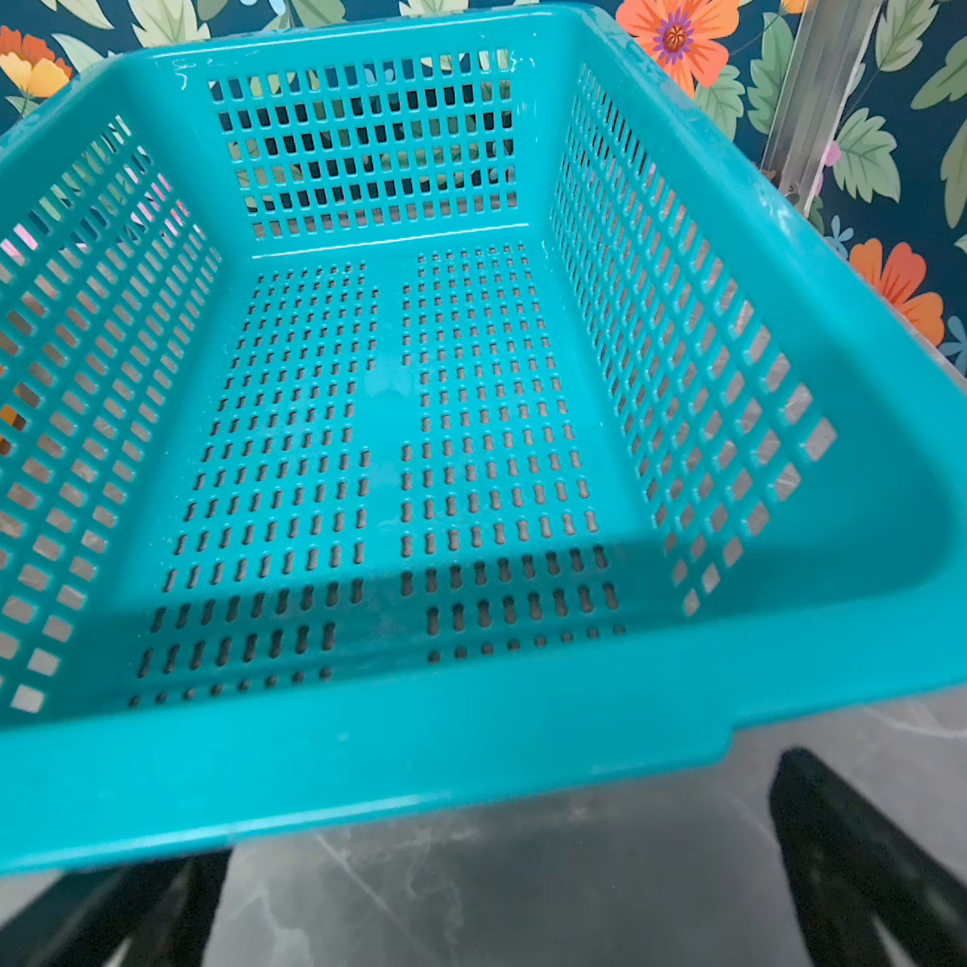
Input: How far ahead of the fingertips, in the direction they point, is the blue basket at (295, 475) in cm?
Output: 14.4 cm.
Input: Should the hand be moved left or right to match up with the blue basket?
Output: Left.
